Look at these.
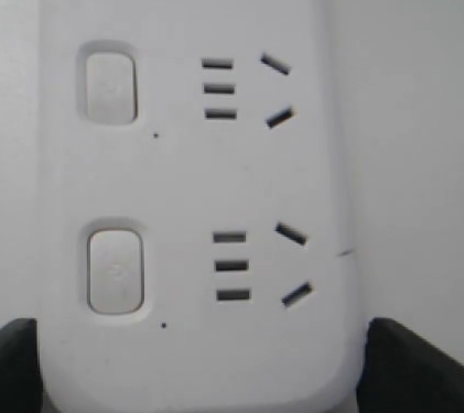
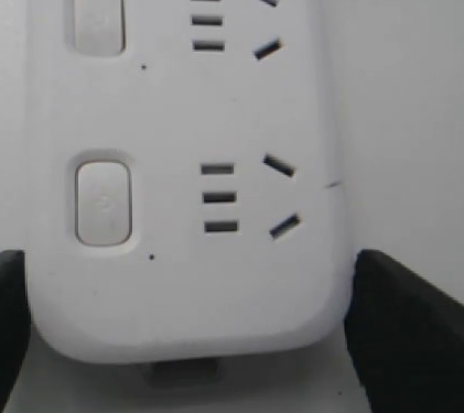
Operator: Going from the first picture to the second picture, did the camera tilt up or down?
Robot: down
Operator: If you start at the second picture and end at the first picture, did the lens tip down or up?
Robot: up
